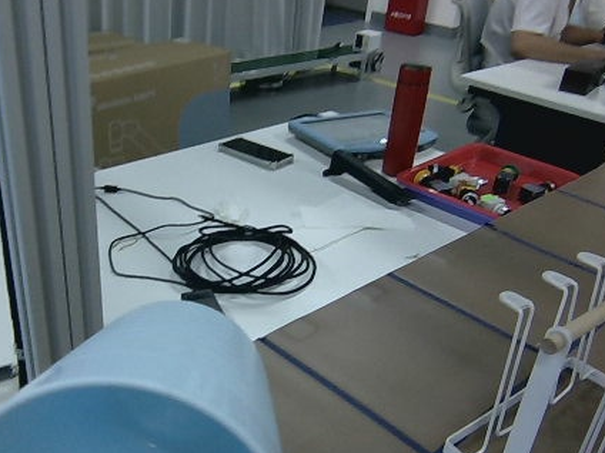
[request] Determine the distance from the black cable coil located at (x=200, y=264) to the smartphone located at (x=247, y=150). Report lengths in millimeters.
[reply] Around 489 millimetres
